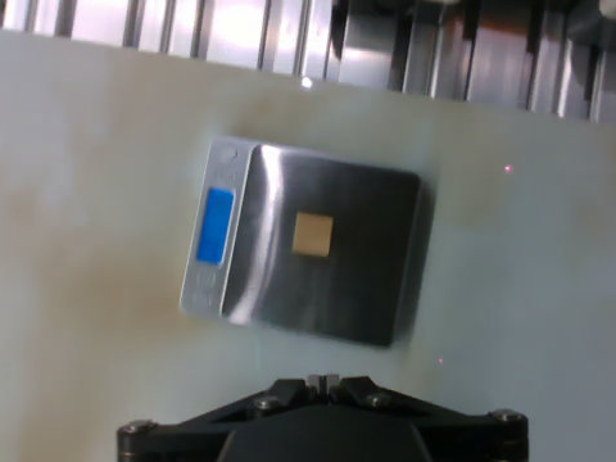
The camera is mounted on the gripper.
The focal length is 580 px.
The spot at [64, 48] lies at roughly 34.1 centimeters from the camera.
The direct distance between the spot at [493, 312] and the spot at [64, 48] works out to 29.4 centimeters.
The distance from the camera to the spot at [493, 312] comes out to 34.3 centimeters.
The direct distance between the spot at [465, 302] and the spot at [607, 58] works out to 17.2 centimeters.
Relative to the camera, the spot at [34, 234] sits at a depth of 34.1 centimeters.
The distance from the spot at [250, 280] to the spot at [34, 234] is 12.8 centimeters.
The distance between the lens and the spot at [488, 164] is 34.3 centimeters.
